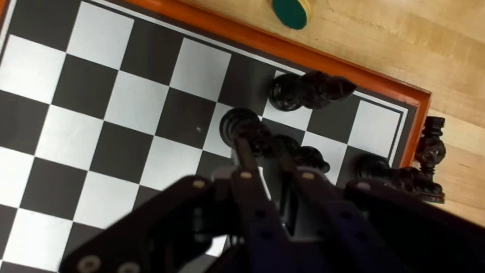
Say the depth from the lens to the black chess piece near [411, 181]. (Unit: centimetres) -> 23.0 centimetres
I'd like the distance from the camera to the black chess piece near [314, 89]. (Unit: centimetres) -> 20.6 centimetres
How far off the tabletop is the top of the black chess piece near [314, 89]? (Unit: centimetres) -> 10.2 centimetres
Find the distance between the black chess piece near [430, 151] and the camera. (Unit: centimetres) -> 29.1 centimetres
